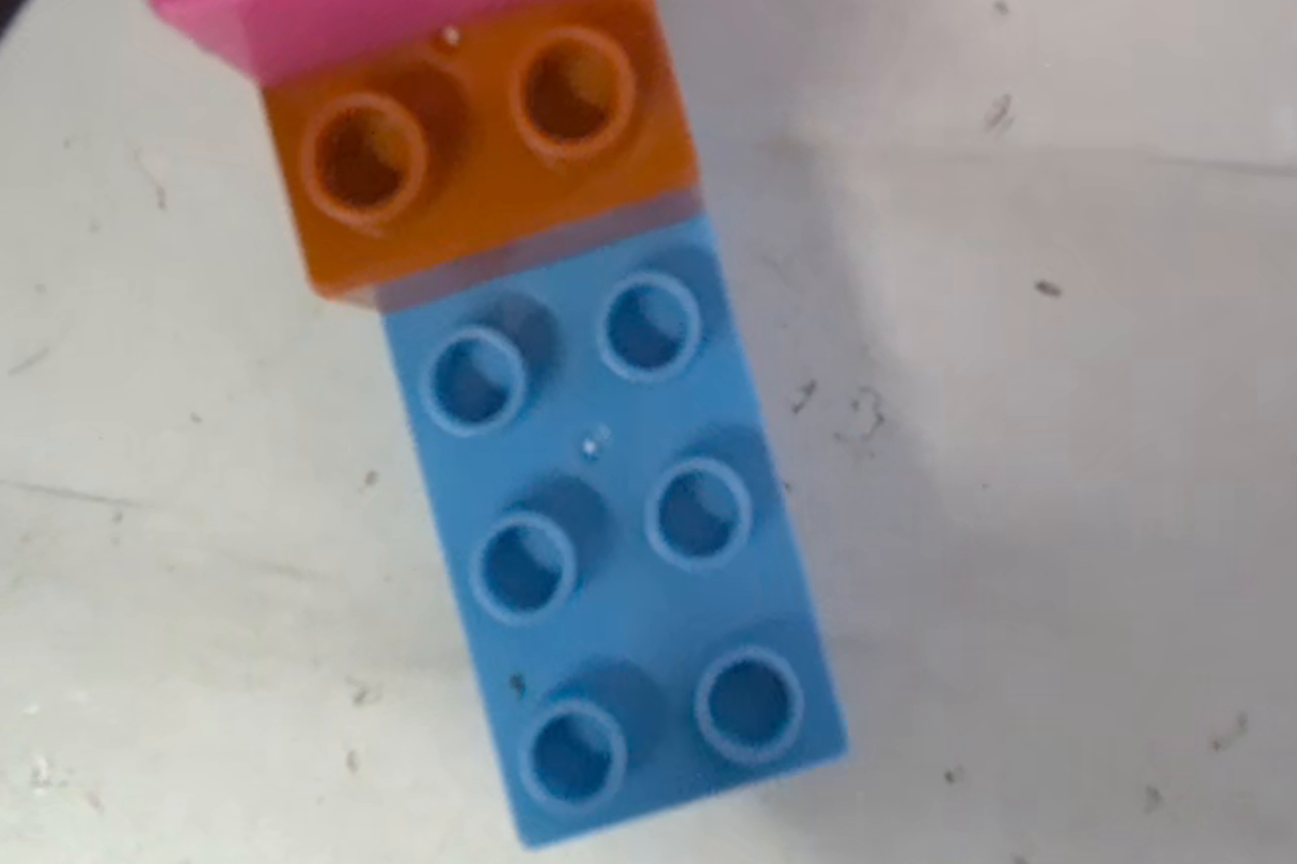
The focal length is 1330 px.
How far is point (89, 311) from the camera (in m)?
0.14
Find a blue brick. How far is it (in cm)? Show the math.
Position in the image: (579, 384)
Opposite edges: (448, 578), (778, 487)
Apparent size = √((778 - 448)² + (578 - 487)²) = 342 px
Physical size ≈ 3.0 cm
Distance from the camera = focal length × physical size / apparent size = 1330 × 3.0 / 342 = 11.7 cm
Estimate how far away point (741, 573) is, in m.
0.12
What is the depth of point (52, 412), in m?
0.14
